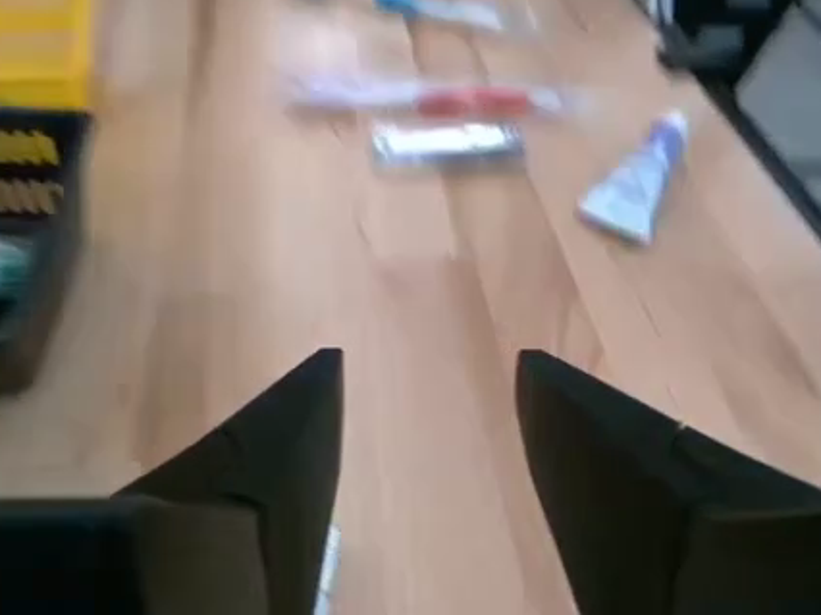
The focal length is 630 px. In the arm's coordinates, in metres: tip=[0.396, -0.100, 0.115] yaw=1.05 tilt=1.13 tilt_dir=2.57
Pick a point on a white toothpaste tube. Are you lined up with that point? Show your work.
White toothpaste tube: at (617, 207)
Going straight down, the gripper lands at: (370, 598)
Gap right in the picture ≈ 0.124 m
Gap up in the picture ≈ 0.184 m
Picture right, in the arm's axes = (cos(yaw), sin(yaw)) = (cos(1.05), sin(1.05)) = (0.498, 0.867)
Picture up, in the arm's axes = (-sin(yaw), cos(yaw)) = (-0.867, 0.498)
Move = gap right · picture right + gap up · picture up = 0.124 · (0.498, 0.867) + 0.184 · (-0.867, 0.498) = (-0.098, 0.199) m
Goal = tip + move = (0.396, -0.100) + (-0.098, 0.199) = (0.298, 0.099) m
Length of the move = √((-0.098)² + 0.199²) = 0.222 m
Lined up (within 0.02 m)? 0.222 ≥ 0.02, so no
